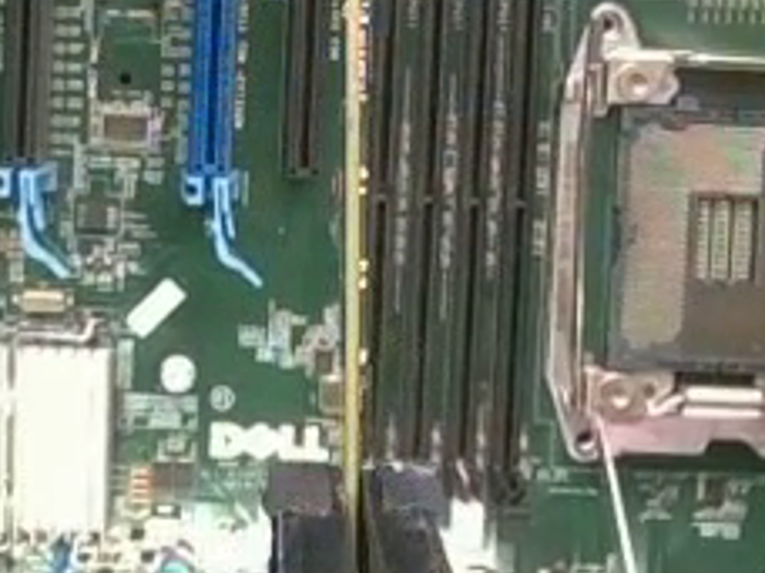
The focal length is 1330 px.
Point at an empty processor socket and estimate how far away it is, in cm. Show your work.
Pixel: (723, 242)
Endpoints: (713, 442), (728, 53)
Apparent size = √((728 - 713)² + (442 - 53)²) = 389 px
Actual size ≈ 8.6 cm
Depth = focal length × actual size / apparent size = 1330 × 8.6 / 389 = 29.4 cm
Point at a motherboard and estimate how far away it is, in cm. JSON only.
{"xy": [132, 58], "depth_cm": 29.4}
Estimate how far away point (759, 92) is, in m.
0.295
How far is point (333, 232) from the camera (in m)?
0.296
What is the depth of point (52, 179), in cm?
29.3
